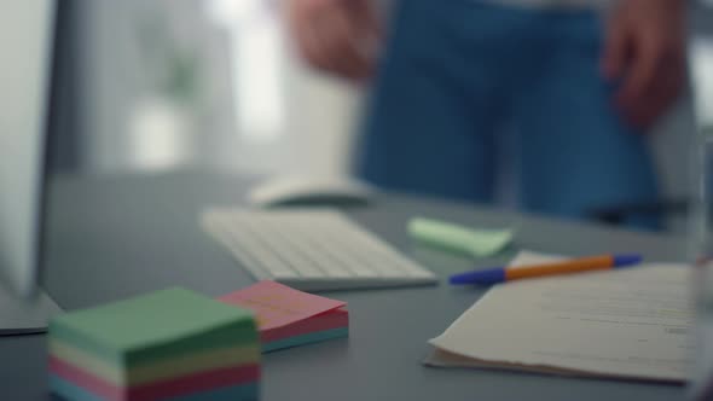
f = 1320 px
Question: Which is nearest the camera out of the blue pen at pixel (544,268) and the white paper document at pixel (579,325)?
[A] the white paper document [B] the blue pen
Answer: A

Question: Out of the green sticky note at pixel (156,326) and the white computer keyboard at pixel (311,250), which is closer in?
[A] the green sticky note [B] the white computer keyboard
Answer: A

Question: So how long's the stack of sticky notes at pixel (291,314)?
[A] 54mm [B] 81mm
Answer: B

Question: how wide would u say the blue pen at pixel (544,268) is
(in mm) No need to be exact.
Answer: 7mm.

Question: How long is the blue pen at pixel (544,268) please?
[A] 276mm [B] 141mm
Answer: B

